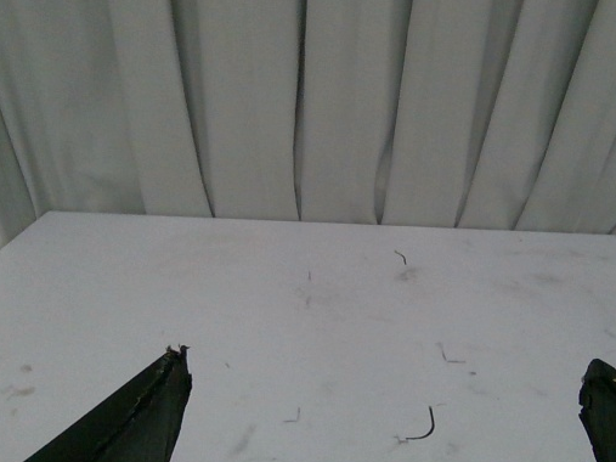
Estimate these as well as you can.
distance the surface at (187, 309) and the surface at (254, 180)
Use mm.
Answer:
211
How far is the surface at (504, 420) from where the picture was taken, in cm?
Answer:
39.6
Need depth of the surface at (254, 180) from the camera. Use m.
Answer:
0.666
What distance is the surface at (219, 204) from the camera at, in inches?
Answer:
27.5
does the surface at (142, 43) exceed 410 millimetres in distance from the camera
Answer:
Yes.
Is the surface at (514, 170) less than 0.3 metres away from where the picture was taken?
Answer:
No.
